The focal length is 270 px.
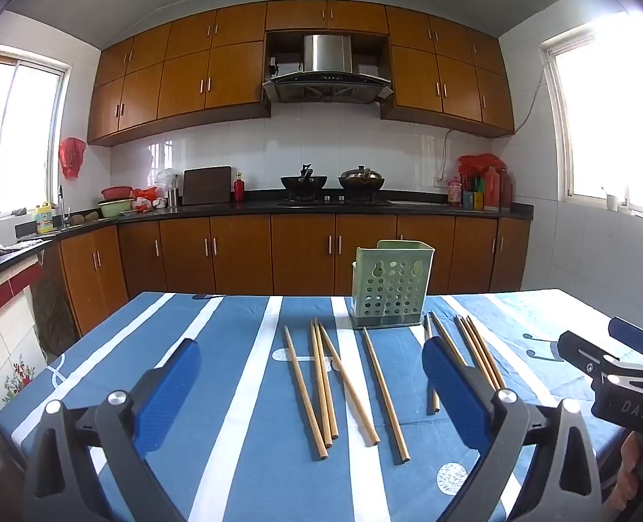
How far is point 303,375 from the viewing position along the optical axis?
323 millimetres

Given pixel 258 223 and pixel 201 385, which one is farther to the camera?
pixel 258 223

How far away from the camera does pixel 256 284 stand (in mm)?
1612

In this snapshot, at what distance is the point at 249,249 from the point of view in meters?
1.553

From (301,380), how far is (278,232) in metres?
1.289

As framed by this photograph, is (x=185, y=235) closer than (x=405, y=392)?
No

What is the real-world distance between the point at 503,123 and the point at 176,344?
2434 millimetres

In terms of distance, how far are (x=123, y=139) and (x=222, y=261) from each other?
1.568 metres

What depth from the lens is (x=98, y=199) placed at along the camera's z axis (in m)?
1.761

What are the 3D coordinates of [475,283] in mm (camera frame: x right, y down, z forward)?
(1098, 152, 1680)

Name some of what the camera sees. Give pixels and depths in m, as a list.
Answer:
- pale green perforated utensil holder (390, 287): 0.429 m
- dark kitchen counter (226, 207): 1.608 m
- blue-and-white striped cloth (235, 470): 0.174 m

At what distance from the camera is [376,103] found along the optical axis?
1872 millimetres

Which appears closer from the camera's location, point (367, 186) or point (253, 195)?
point (367, 186)

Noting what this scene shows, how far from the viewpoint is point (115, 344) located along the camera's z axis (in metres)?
0.332

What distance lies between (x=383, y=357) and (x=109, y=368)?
0.407 metres

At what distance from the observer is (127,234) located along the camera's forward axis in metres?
1.485

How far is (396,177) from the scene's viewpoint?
2.028 metres

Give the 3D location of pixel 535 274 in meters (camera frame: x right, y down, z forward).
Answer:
(1.621, 0.093, 1.543)
